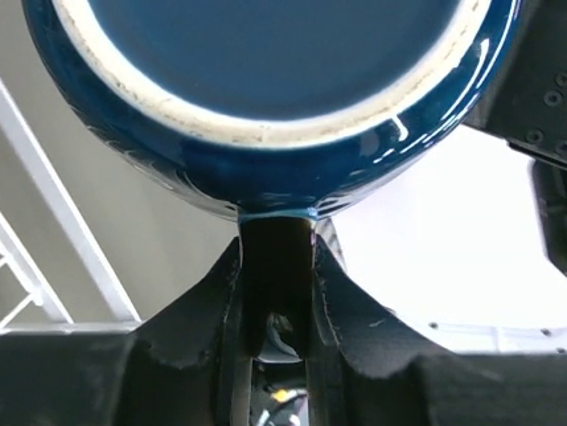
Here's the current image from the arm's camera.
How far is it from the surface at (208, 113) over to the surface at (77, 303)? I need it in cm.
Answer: 33.9 centimeters
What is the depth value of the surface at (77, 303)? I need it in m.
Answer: 0.376 meters
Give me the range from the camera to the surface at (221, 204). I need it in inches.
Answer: 3.4 inches
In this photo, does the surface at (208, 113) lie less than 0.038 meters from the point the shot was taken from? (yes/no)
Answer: No
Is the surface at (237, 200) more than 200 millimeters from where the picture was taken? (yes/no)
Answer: No
